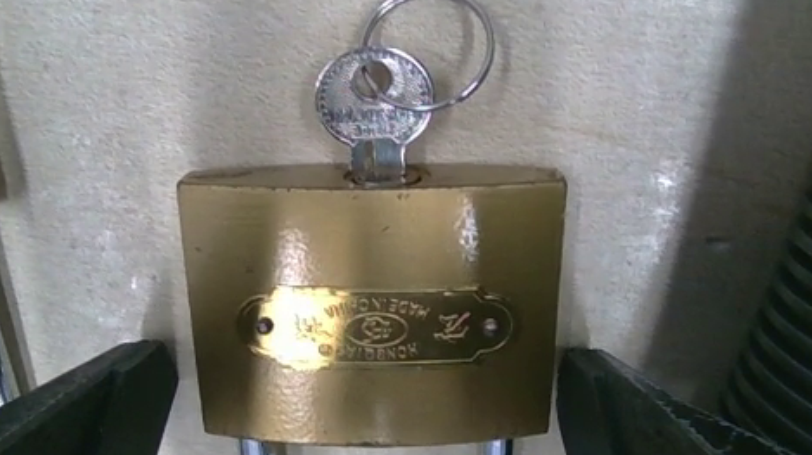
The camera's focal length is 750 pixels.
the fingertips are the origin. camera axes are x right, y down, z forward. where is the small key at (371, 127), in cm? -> (0.2, -4.4, -1.6)
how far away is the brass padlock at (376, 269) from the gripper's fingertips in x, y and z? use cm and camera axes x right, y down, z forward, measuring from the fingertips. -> (0.3, -1.9, -2.0)
